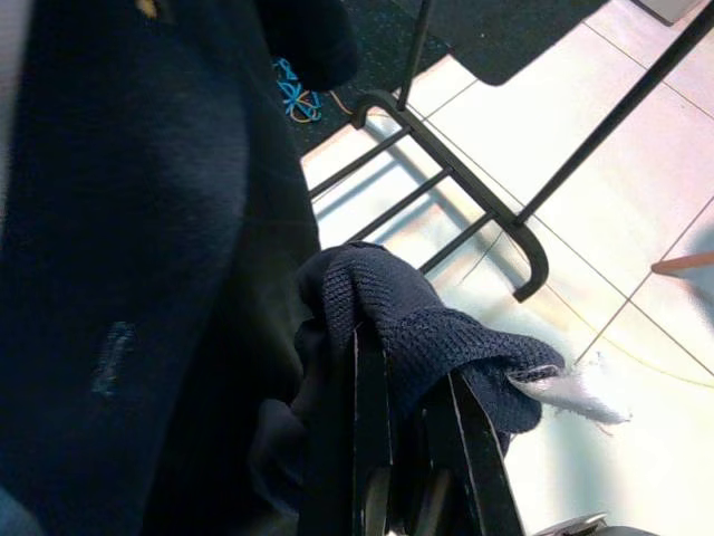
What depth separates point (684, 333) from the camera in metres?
0.878

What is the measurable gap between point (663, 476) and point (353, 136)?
0.830 m

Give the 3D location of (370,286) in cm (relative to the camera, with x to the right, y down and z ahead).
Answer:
(0.1, 0.4, 9.5)

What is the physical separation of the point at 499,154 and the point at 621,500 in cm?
67.5

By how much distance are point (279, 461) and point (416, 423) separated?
0.155 ft

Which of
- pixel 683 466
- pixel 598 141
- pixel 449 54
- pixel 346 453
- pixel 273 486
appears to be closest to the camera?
pixel 346 453

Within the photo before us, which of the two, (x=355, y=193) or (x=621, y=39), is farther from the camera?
(x=621, y=39)

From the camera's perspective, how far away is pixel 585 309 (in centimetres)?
86.2

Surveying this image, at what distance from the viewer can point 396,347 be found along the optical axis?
8.1cm

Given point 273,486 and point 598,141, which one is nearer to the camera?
point 273,486

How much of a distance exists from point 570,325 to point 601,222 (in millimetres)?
245

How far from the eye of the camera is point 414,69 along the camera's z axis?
733mm

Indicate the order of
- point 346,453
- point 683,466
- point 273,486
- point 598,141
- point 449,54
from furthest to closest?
point 449,54
point 683,466
point 598,141
point 273,486
point 346,453

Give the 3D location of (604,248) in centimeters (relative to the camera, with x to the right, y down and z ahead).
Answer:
(48.2, -3.5, 91.7)

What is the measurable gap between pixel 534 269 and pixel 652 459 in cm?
38.7

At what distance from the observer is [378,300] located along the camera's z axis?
3.60 inches

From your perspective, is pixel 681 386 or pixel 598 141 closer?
pixel 598 141

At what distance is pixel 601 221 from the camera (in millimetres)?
939

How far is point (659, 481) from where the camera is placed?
770 mm

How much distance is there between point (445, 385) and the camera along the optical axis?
3.05 inches

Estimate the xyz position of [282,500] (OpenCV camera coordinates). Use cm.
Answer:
(-2.0, 5.7, 10.8)

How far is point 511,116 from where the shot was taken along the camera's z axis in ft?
3.280

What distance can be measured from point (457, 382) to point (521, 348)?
0.017 metres
